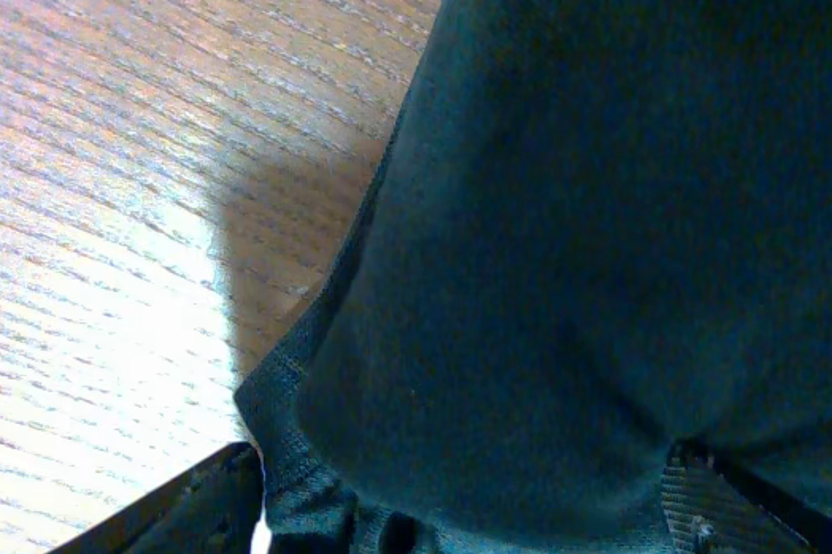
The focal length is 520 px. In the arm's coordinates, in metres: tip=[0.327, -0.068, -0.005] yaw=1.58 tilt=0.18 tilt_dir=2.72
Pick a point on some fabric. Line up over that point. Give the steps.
Fabric: pixel (653, 267)
Where the gripper would land: (459, 469)
Error right in the image ≈ 0.032 m
Error up in the image ≈ 0.039 m
Image right, in the arm's axes = (cos(yaw), sin(yaw)) = (cos(1.58), sin(1.58)) = (-0.009, 1.000)
Image up, in the arm's axes = (-sin(yaw), cos(yaw)) = (-1.000, -0.009)
Move = error right · image right + error up · image up = 0.032 · (-0.009, 1.000) + 0.039 · (-1.000, -0.009) = (-0.039, 0.032) m
Goal = tip + move = (0.327, -0.068) + (-0.039, 0.032) = (0.288, -0.036) m
Distance to move = √((-0.039)² + 0.032²) = 0.050 m
Lined up before moving (within 0.02 m)? 0.050 ≥ 0.02, so no
